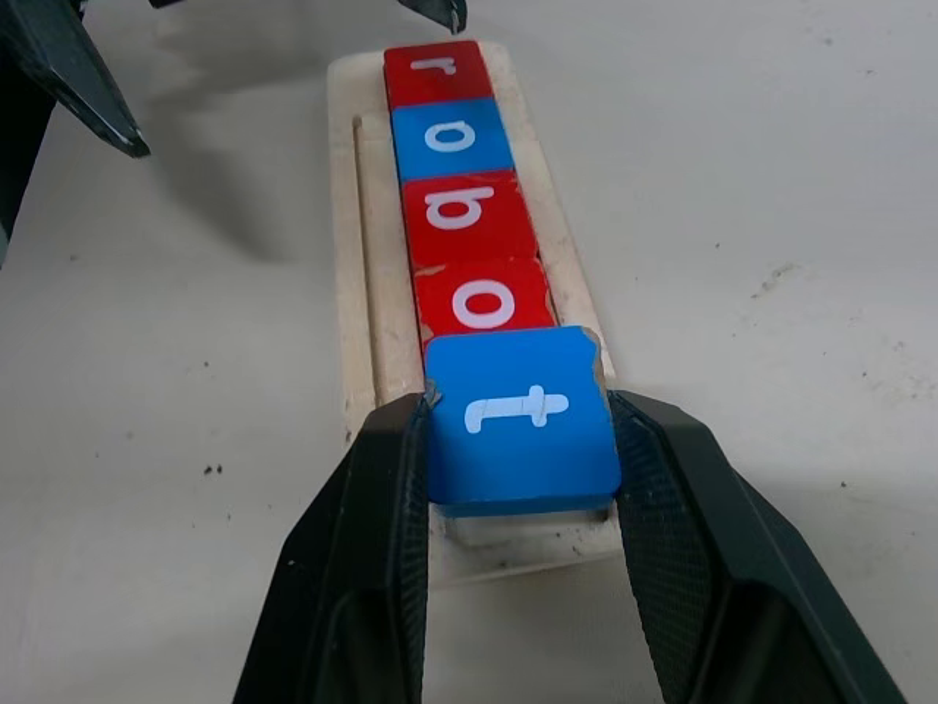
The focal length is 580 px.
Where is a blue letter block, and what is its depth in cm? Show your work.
Location: (522, 439)
Edges: (512, 332), (527, 512)
Apparent size = √((527 - 512)² + (512 - 332)²) = 181 px
Real size ≈ 3.1 cm
Distance from the camera = focal length × real size / apparent size = 580 × 3.1 / 181 = 9.9 cm
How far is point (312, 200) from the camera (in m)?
0.162
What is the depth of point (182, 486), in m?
0.121
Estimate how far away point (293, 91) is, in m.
0.188
